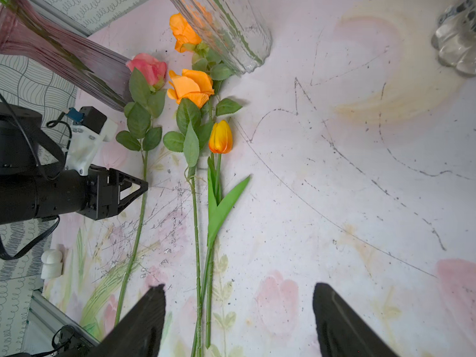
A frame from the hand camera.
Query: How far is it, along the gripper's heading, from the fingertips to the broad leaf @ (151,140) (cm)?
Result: 32.6 centimetres
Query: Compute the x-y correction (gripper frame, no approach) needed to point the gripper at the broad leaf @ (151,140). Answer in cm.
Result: left: 16.4 centimetres, then down: 4.1 centimetres
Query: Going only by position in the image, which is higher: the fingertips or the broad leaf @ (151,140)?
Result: the broad leaf @ (151,140)
